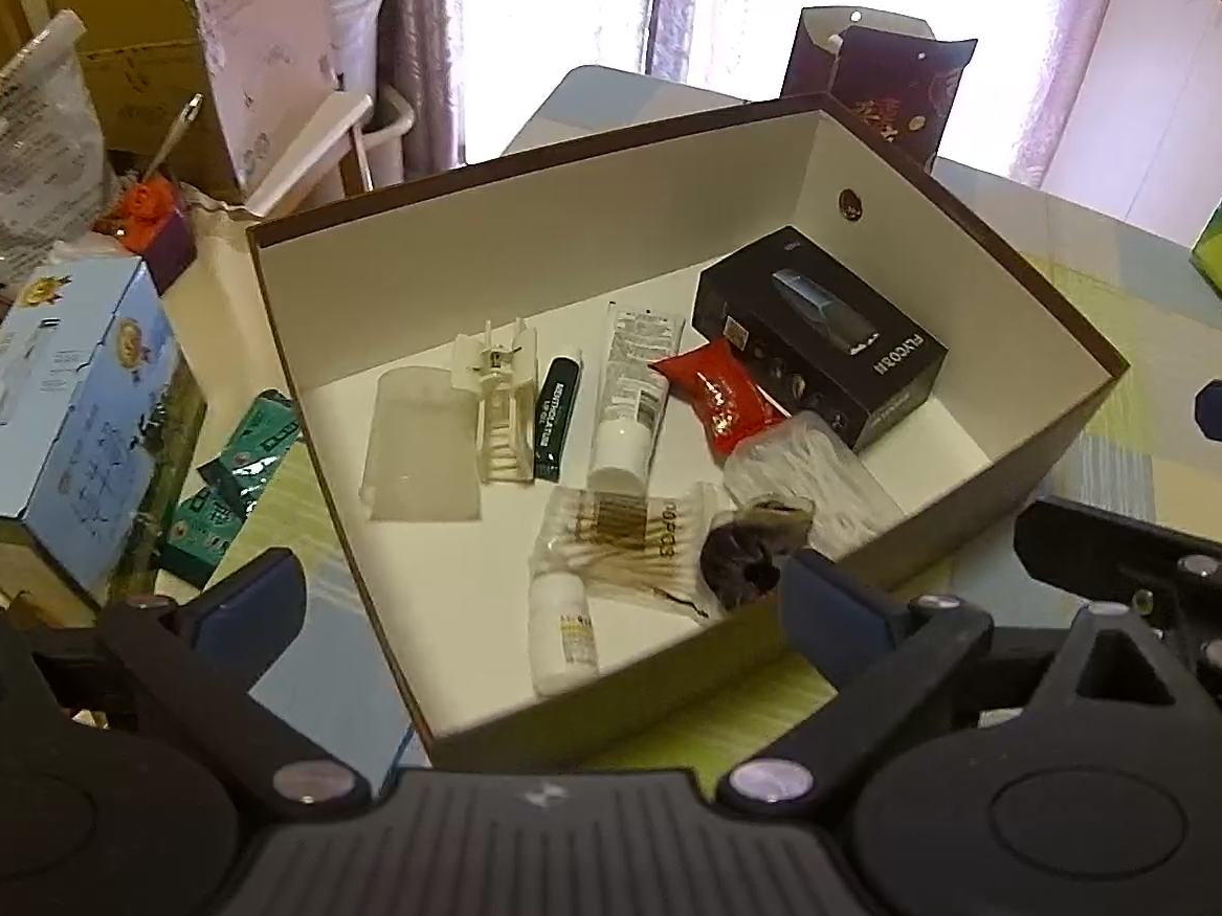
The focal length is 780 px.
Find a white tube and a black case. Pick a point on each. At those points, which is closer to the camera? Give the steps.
White tube: pixel (640, 338), depth ~ 43.9 cm
Black case: pixel (808, 329), depth ~ 39.9 cm
Comparison: 39.9 < 43.9
Closer to the camera: black case
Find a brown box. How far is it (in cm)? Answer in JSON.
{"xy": [540, 235], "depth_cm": 41.5}
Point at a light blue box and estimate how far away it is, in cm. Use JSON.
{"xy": [40, 475], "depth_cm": 46.0}
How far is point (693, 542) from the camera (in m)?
0.34
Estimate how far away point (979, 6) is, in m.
1.14
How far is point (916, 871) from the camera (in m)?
0.04
